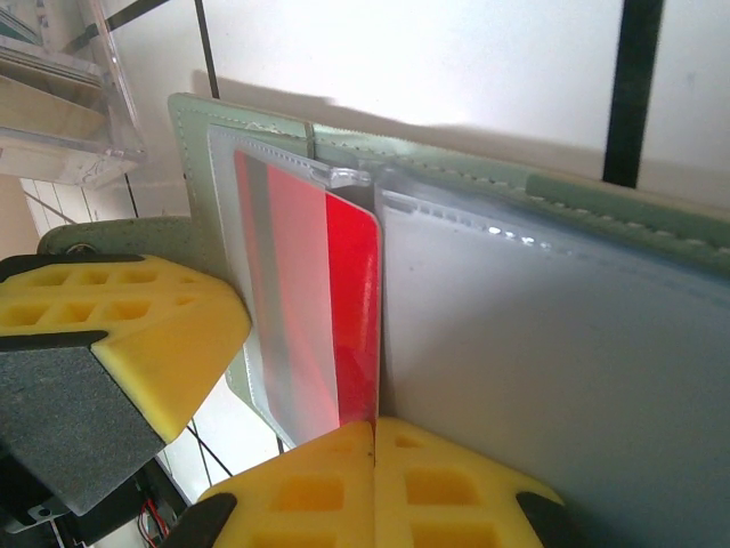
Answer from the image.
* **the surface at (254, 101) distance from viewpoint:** 10.4 cm.
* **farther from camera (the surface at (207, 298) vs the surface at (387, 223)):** The surface at (207, 298).
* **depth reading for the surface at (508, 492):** 6.3 cm.
